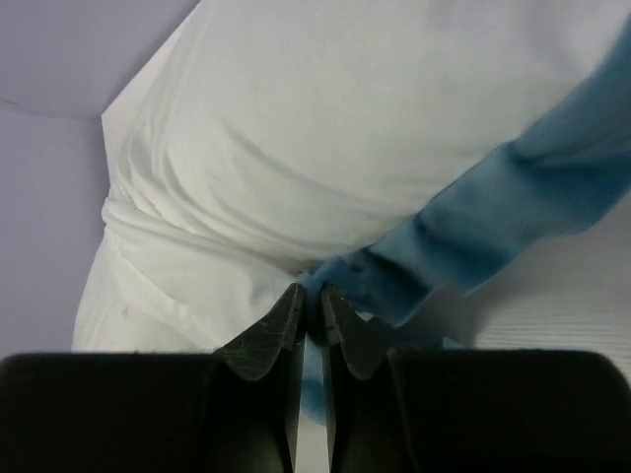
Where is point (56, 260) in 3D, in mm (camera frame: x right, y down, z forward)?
(-543, 54, 813)

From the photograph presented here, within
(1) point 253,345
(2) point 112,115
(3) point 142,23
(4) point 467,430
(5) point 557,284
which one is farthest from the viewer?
(2) point 112,115

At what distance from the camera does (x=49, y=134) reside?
0.852 metres

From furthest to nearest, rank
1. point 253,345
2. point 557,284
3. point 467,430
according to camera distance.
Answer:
1. point 557,284
2. point 253,345
3. point 467,430

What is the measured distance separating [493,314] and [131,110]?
75.4 centimetres

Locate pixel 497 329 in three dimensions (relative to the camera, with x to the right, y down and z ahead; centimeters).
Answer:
(14.8, 7.6, 30.9)

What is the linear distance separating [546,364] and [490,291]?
1.005ft

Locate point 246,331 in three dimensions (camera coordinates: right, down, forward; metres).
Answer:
(-0.016, 0.023, 0.093)

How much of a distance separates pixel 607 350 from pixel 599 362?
0.297 meters

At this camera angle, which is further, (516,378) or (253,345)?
(253,345)

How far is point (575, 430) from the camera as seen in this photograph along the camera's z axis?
0.029 meters

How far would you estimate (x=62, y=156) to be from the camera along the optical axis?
33.87 inches

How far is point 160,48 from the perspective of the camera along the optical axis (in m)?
0.683

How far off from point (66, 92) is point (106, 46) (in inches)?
7.01

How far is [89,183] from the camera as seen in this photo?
0.889 metres

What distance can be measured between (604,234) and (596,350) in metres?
0.081

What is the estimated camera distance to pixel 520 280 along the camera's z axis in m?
0.297

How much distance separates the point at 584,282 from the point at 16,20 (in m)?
0.766

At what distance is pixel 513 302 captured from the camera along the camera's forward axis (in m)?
0.301

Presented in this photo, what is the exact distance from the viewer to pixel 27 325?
75.6cm

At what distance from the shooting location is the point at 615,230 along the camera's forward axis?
0.254 meters

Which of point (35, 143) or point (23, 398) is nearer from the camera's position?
point (23, 398)

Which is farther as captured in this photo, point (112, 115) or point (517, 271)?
point (112, 115)
